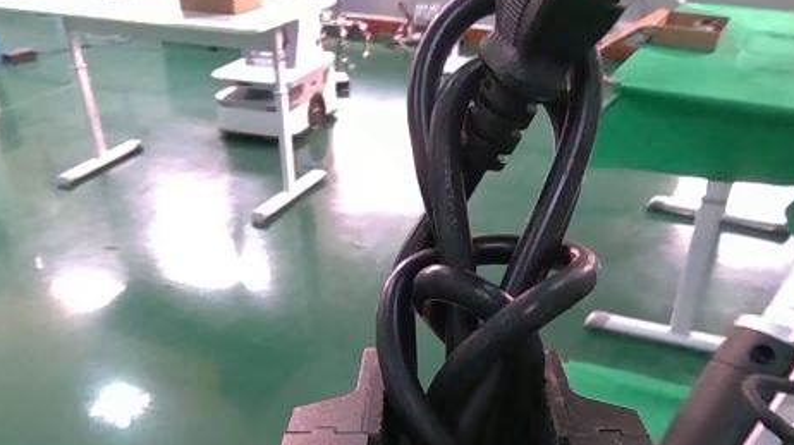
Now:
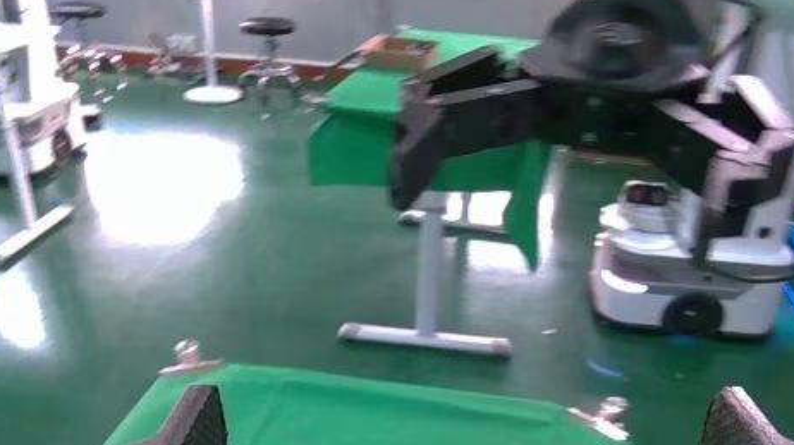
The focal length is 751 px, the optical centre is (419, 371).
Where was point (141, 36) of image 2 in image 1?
[390, 5]
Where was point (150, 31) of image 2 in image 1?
[398, 0]
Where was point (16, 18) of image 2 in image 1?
out of view
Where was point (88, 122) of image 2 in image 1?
[339, 89]
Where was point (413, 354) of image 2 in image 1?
[661, 351]
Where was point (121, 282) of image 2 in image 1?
[370, 248]
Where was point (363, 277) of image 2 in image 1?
[608, 264]
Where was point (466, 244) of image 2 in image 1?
[719, 238]
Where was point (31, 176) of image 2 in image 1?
[293, 138]
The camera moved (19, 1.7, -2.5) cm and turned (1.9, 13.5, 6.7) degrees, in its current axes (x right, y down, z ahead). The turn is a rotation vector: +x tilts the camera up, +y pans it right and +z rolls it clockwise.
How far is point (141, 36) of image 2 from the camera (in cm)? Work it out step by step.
In image 1: (390, 5)
Lens distortion: small
Without the rotation = (390, 5) rotated by (-1.9, -13.5, -6.7) degrees = (167, 36)
Disparity in x = 167 - 141 = 26 px
Pixels from centre = 167 - 419 = -252 px
Depth = (focal length * move right - pixels from centre * move ahead) / disparity = (751 * 19 - (-252) * (-2.5)) / 26 = (14269 - 630) / 26 = 13639 / 26 = 524.6 cm
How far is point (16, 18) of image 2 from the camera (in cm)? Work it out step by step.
In image 1: out of view, so can't triangulate
Depth by eye ~ 331.0 cm
